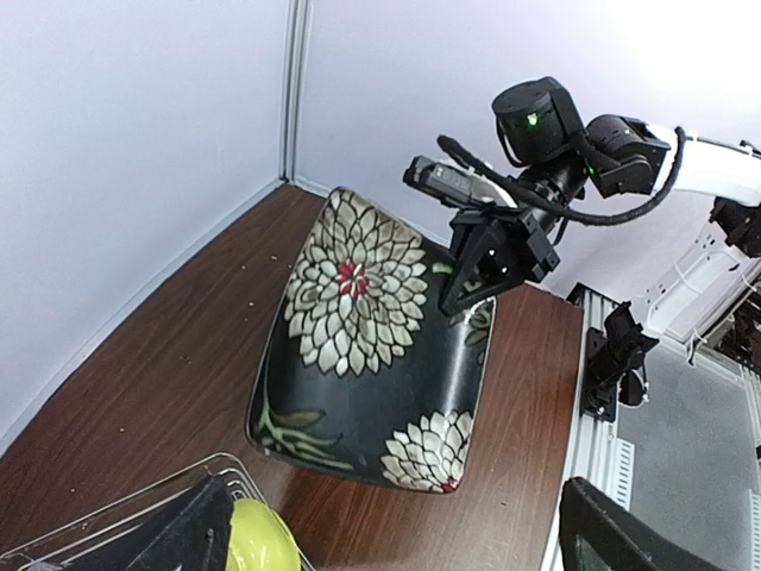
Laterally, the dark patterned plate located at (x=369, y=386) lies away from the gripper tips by 1.8cm left.
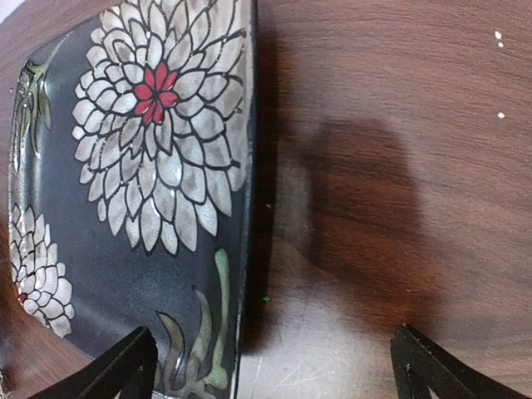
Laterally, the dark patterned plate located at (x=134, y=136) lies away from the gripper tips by 6.6cm left.
